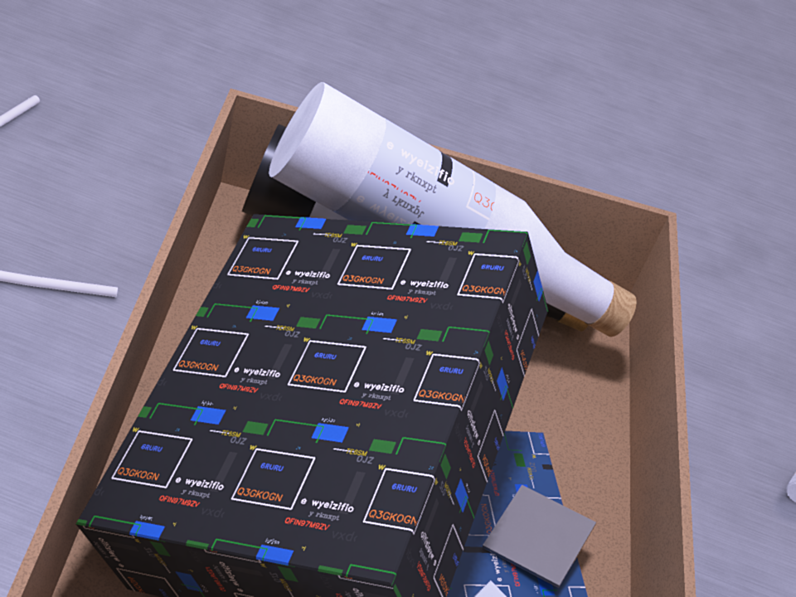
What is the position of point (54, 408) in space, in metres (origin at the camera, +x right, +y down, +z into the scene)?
(-0.186, 0.060, 0.681)

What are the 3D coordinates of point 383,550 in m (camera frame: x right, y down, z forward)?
(-0.006, 0.103, 0.514)

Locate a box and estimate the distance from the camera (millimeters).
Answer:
(325, 414), 573 millimeters

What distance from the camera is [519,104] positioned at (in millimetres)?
1010

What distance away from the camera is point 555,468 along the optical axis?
731 millimetres

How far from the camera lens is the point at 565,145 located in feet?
3.224

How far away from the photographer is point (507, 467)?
2.331 ft

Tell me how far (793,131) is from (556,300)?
0.441m

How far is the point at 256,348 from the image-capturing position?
613 mm

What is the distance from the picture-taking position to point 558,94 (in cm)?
103.4

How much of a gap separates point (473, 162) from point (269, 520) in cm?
34.1

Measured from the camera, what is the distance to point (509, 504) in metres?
0.681

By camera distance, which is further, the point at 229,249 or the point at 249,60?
the point at 249,60

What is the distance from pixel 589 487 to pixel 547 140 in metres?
0.345

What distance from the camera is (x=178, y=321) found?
745mm

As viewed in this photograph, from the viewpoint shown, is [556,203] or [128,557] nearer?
[128,557]

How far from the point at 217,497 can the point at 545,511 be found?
20.3cm

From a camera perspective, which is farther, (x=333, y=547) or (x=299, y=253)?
(x=299, y=253)
